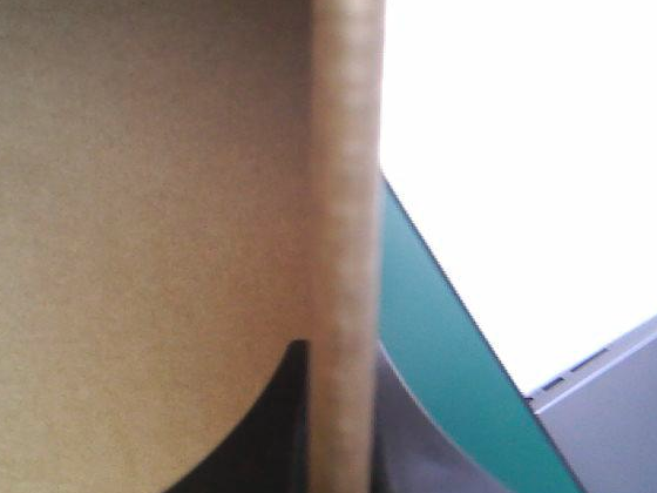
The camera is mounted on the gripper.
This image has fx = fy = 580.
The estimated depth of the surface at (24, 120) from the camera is 14.5 centimetres.
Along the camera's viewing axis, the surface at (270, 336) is 16.0 centimetres out.
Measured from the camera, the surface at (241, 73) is 14.2 centimetres away.
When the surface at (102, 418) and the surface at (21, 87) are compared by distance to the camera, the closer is the surface at (21, 87).
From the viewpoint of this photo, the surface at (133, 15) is 13.9 centimetres away.
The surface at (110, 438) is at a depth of 16.6 centimetres.
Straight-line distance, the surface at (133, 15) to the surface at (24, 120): 3.8 centimetres.
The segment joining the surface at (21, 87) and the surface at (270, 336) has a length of 8.9 centimetres.
